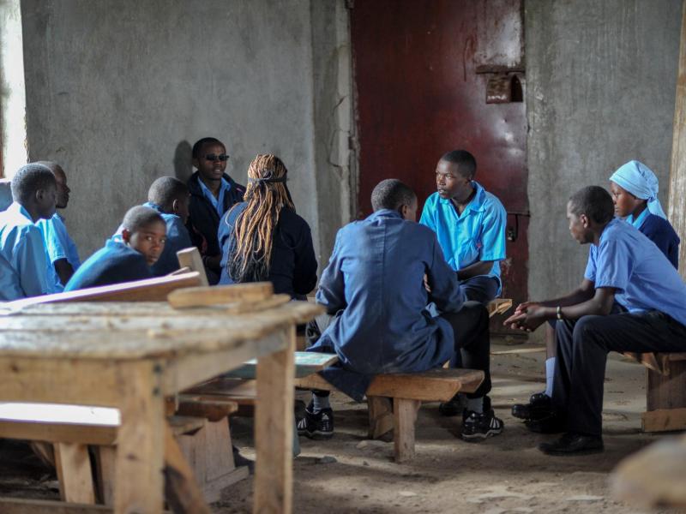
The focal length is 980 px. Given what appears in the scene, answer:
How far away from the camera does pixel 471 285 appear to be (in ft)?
18.9

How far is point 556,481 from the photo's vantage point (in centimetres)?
459

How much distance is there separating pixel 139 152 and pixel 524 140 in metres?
3.15

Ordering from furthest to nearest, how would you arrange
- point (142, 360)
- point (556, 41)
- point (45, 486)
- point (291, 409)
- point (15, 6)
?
point (556, 41) > point (15, 6) > point (45, 486) > point (291, 409) > point (142, 360)

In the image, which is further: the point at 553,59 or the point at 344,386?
the point at 553,59

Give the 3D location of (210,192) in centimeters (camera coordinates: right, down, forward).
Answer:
(-96, -47, 709)

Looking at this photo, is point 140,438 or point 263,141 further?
point 263,141

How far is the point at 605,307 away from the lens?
16.5 feet

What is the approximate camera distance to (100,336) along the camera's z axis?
285cm

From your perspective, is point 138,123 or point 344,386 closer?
point 344,386

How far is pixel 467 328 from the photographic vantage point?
5320 millimetres

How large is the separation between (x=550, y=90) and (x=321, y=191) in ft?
7.24

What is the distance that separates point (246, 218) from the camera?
5.57 meters

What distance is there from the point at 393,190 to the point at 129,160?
7.72 ft

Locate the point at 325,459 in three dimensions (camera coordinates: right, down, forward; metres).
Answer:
(-0.09, 1.04, 5.01)

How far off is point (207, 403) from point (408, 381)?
1.24 m

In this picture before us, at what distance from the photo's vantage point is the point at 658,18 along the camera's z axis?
23.9 ft

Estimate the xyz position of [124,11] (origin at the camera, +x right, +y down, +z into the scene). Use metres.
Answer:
(-1.46, -1.65, 6.57)

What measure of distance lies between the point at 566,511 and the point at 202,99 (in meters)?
4.36

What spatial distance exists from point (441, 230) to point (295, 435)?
5.68 ft

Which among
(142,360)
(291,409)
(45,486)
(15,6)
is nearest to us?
(142,360)

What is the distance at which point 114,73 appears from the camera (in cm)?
650

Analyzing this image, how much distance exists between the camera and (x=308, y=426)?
17.8 feet
